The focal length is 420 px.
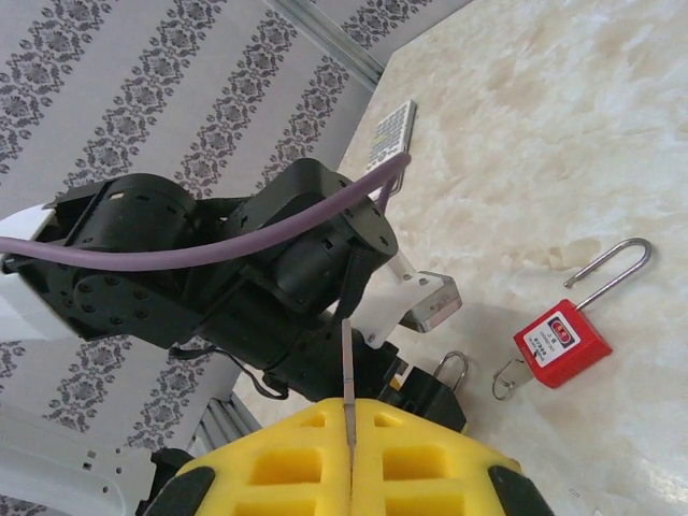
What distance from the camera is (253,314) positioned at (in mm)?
232

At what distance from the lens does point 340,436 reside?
2.88 inches

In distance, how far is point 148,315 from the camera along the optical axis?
0.703 ft

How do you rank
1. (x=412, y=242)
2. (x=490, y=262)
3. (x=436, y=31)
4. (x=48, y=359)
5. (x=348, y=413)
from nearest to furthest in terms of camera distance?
1. (x=348, y=413)
2. (x=490, y=262)
3. (x=412, y=242)
4. (x=48, y=359)
5. (x=436, y=31)

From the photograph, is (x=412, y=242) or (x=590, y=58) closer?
(x=590, y=58)

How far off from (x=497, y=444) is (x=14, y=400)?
2.307 feet

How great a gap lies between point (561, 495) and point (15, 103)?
0.81m

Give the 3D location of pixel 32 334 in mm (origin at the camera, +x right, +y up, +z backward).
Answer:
(-174, -40, -233)

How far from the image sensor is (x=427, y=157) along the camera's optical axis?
545mm

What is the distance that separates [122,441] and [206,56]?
0.69 m

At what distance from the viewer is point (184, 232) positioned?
0.710ft

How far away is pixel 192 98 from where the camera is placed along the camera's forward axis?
74.2 centimetres

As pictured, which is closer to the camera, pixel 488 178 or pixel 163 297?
pixel 163 297

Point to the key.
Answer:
[346, 367]

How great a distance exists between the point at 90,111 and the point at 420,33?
576mm

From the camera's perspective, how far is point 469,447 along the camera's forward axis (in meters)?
0.07

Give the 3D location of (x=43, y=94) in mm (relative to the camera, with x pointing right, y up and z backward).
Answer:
(-457, 256, -636)

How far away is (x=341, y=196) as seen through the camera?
18.3 cm
